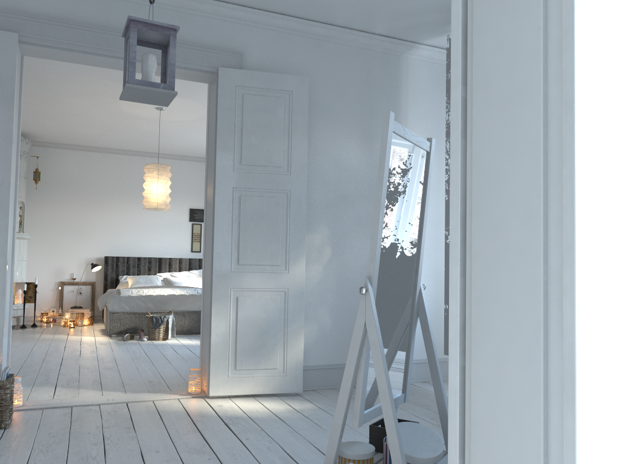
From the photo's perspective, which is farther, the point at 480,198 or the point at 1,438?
the point at 1,438

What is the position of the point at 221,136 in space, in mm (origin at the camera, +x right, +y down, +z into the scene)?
(-626, -748, 3815)

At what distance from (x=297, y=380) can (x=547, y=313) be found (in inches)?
118

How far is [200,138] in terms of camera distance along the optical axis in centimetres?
796

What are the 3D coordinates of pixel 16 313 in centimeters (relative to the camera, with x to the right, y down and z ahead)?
(-420, 102, 768)

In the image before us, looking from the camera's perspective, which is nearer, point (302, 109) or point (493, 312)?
point (493, 312)

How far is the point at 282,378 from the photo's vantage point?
151 inches

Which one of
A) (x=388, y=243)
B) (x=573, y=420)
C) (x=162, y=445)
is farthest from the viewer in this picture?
(x=162, y=445)

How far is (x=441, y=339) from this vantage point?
457 centimetres

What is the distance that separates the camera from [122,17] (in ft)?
12.0

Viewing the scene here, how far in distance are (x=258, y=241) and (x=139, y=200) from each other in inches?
228

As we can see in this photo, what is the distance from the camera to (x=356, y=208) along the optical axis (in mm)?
4303

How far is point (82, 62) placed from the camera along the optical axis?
3710mm

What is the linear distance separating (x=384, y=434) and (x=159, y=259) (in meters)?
7.36

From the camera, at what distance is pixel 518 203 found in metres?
1.12

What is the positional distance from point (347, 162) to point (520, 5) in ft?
10.3

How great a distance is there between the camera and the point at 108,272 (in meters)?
8.64

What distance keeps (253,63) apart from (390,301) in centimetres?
259

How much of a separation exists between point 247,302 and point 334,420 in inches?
77.3

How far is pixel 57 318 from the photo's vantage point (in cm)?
806

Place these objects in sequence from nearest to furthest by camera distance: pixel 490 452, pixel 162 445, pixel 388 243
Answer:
pixel 490 452 → pixel 388 243 → pixel 162 445

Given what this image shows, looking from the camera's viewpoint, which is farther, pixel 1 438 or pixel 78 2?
pixel 78 2

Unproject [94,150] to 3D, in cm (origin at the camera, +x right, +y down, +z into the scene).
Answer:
(-351, -149, 875)
